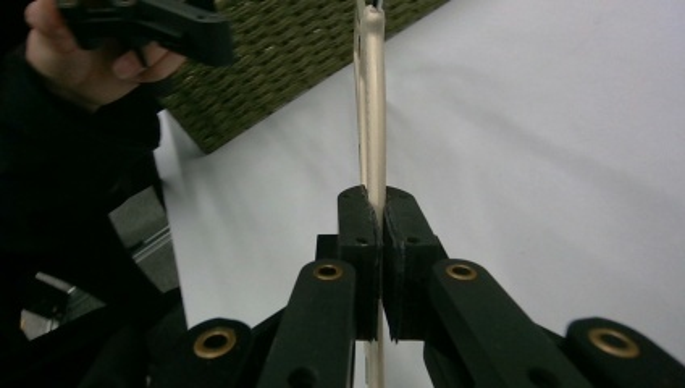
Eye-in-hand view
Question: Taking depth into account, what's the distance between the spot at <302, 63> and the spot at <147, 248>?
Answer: 1202 mm

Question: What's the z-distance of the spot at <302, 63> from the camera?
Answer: 371 mm

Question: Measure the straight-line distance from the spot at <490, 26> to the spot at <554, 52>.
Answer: 82 mm

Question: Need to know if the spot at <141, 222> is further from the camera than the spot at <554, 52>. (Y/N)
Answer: Y

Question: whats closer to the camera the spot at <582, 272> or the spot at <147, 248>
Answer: The spot at <582, 272>

